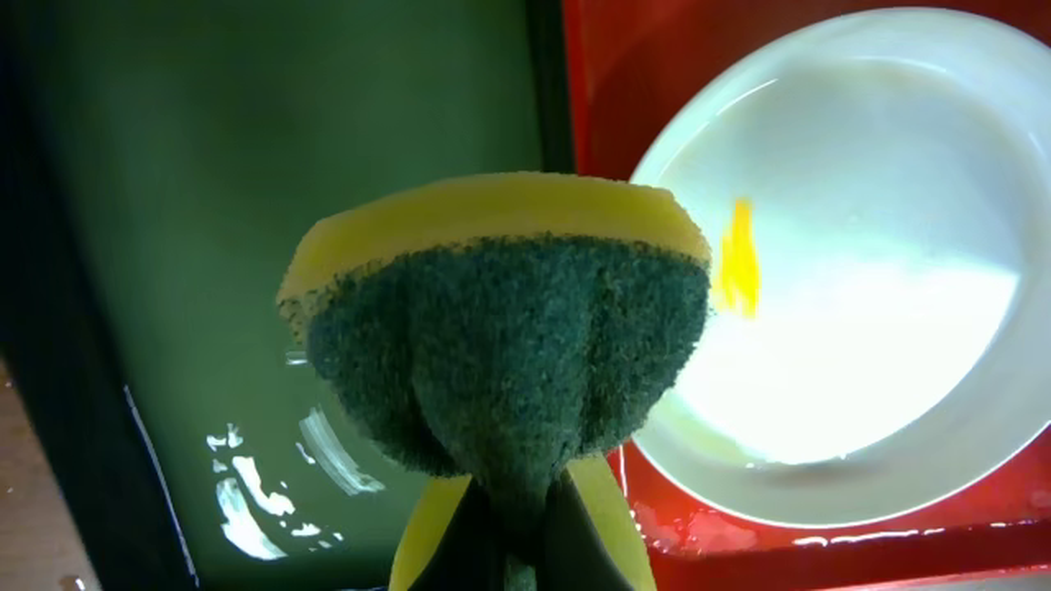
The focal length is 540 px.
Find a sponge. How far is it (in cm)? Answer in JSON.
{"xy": [495, 297], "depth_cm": 6.7}
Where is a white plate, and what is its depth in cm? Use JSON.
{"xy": [851, 401], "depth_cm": 21.5}
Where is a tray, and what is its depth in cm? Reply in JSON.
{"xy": [647, 46], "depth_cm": 18.0}
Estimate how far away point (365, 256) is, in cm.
7.0
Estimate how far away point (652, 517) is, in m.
0.229
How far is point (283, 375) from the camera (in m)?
0.213
